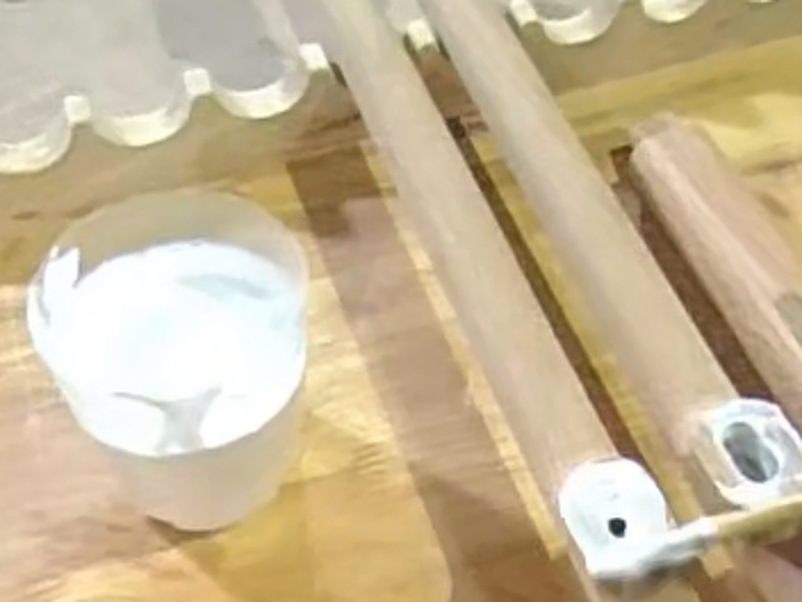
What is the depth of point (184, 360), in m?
0.42
